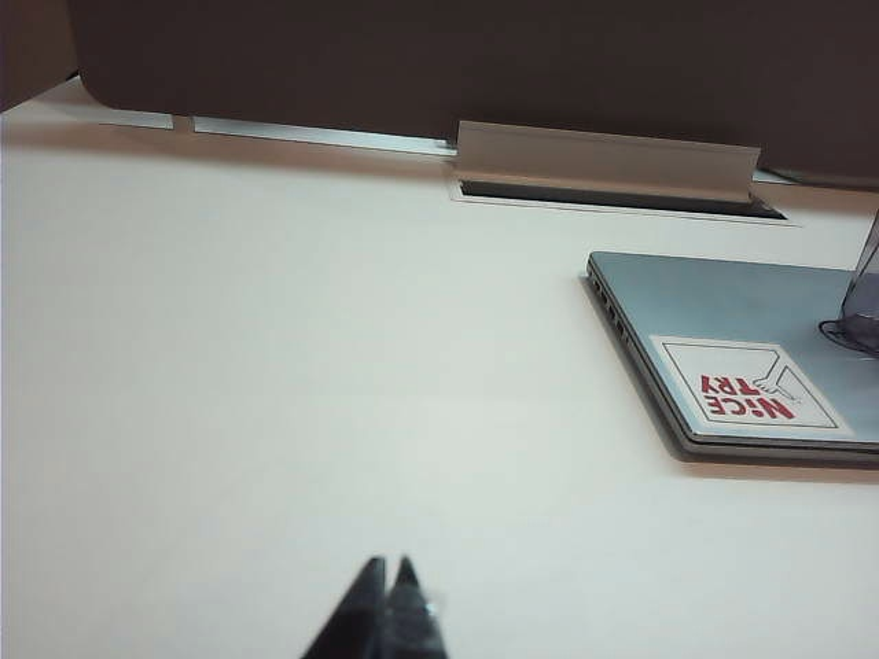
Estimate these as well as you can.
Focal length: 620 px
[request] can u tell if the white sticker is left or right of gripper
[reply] Right, judging by the image.
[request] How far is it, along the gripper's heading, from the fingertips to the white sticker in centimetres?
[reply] About 25.0cm, forward only.
